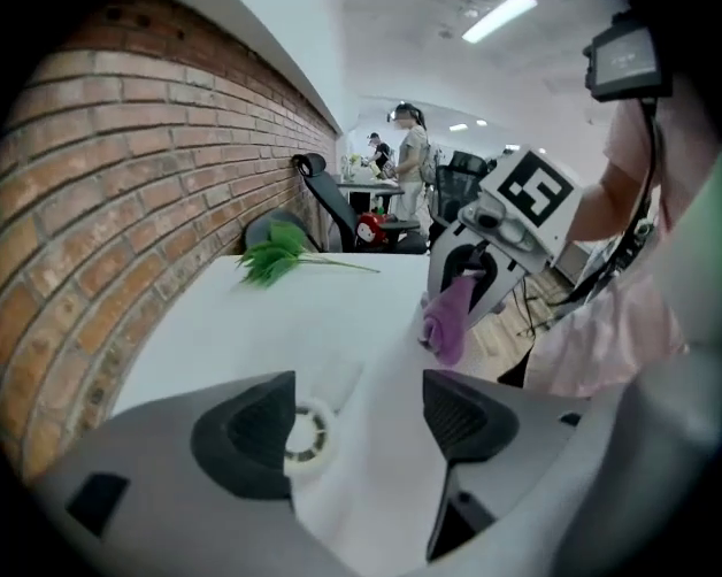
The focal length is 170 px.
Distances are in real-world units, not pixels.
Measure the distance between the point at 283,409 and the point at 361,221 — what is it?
3.745 feet

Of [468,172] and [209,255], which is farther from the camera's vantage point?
[468,172]

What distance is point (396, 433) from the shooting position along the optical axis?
0.148 meters

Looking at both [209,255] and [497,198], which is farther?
[209,255]

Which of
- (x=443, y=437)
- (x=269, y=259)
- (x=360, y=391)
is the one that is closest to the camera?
(x=443, y=437)

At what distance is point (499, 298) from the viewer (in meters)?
0.148

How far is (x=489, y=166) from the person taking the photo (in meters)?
0.989

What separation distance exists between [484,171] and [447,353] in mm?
1587

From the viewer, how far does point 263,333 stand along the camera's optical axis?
239mm

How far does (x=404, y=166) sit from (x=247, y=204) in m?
1.291

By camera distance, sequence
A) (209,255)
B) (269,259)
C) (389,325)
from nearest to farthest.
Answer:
(389,325) → (269,259) → (209,255)

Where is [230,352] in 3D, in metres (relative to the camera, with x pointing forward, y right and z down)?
(0.210, -0.193, 0.095)

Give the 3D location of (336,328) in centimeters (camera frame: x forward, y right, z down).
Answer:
(25.3, -3.7, 6.0)

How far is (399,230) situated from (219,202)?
809 millimetres

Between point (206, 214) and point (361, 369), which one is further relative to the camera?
point (206, 214)

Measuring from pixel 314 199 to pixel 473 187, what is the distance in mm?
1336

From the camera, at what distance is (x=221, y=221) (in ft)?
1.329

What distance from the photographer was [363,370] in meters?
0.204

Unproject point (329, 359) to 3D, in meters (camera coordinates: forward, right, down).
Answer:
(0.215, -0.042, 0.094)

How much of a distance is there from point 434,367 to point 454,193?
139.1 centimetres

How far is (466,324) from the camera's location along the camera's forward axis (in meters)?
0.150

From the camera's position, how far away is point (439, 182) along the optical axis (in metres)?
1.098

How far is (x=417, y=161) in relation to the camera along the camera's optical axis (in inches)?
47.43
